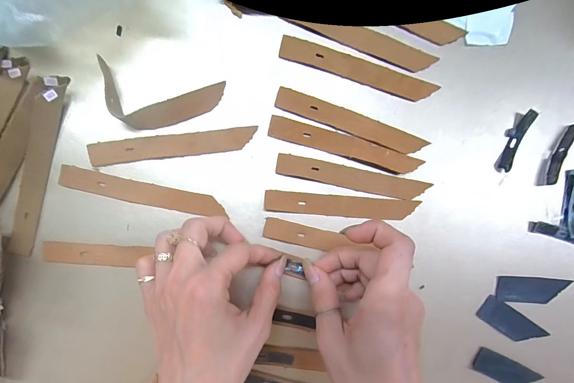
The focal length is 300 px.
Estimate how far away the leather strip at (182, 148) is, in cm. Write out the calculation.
Edges: (88, 156), (252, 136)
Real size ~ 12.8 cm
Apparent size = sqrt((252 - 88)**2 + (156 - 136)**2) = 165 px
Depth = focal length * real size / apparent size = 300 * 12.8 / 165 = 23.3 cm
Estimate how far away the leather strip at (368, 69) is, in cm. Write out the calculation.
Edges: (280, 44), (430, 94)
Real size ~ 12.2 cm
Apparent size = sqrt((430 - 280)**2 + (94 - 44)**2) = 158 px
Depth = focal length * real size / apparent size = 300 * 12.2 / 158 = 23.2 cm
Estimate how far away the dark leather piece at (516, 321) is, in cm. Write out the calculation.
Edges: (488, 296), (546, 336)
Real size ~ 6.2 cm
Apparent size = sqrt((546 - 488)**2 + (336 - 296)**2) = 70 px
Depth = focal length * real size / apparent size = 300 * 6.2 / 70 = 26.6 cm
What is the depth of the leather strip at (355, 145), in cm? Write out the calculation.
Edges: (269, 124), (417, 168)
Real size ~ 12.2 cm
Apparent size = sqrt((417 - 269)**2 + (168 - 124)**2) = 154 px
Depth = focal length * real size / apparent size = 300 * 12.2 / 154 = 23.8 cm
